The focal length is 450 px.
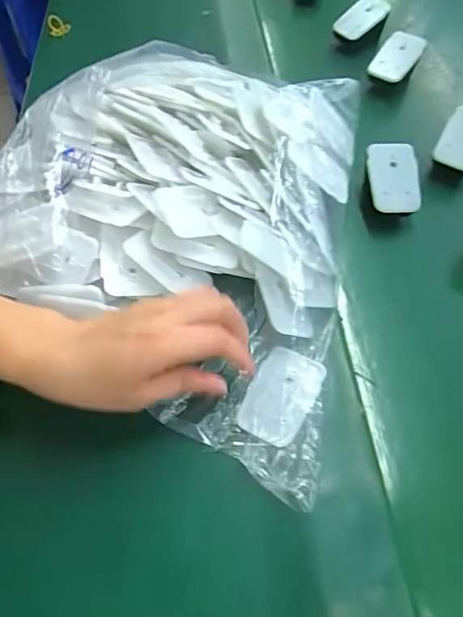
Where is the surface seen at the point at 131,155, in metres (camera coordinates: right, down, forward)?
(-0.084, -0.128, 0.378)

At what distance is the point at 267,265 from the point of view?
34.5cm

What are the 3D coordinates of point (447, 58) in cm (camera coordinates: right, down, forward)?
(23.5, -27.2, 49.1)

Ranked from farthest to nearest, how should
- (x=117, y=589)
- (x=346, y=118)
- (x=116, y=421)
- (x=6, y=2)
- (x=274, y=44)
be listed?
(x=6, y=2) > (x=274, y=44) > (x=346, y=118) > (x=116, y=421) > (x=117, y=589)

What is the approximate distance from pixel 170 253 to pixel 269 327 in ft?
0.310

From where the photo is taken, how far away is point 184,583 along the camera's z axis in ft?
0.893

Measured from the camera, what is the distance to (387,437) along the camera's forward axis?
0.313 meters

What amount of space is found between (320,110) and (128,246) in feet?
0.645

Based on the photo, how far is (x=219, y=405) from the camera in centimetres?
31.8

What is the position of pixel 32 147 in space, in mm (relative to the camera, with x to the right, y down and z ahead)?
(-168, -135, 380)

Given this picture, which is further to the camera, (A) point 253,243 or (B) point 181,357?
(A) point 253,243

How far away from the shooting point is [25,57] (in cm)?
127.2

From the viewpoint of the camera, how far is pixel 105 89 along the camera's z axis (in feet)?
1.297

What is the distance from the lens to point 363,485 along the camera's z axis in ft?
0.976

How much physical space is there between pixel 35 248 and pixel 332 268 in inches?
8.99

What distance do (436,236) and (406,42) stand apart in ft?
0.719

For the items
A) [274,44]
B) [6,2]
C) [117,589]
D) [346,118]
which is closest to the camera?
[117,589]

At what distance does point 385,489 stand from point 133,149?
12.67 inches

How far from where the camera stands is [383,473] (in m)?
0.303

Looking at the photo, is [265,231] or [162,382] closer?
[162,382]

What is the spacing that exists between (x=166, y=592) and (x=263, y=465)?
9.3 centimetres

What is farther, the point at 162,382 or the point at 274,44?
the point at 274,44

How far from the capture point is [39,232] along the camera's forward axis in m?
0.342
